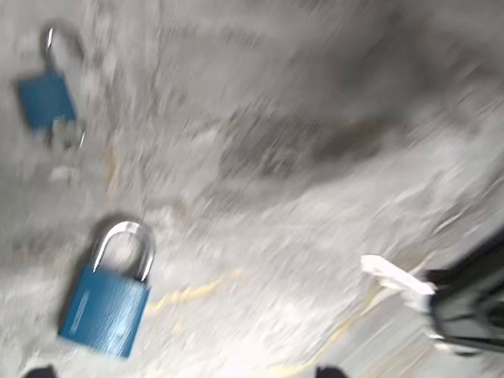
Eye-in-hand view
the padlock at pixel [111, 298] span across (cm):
3.5
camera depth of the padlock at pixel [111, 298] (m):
0.214
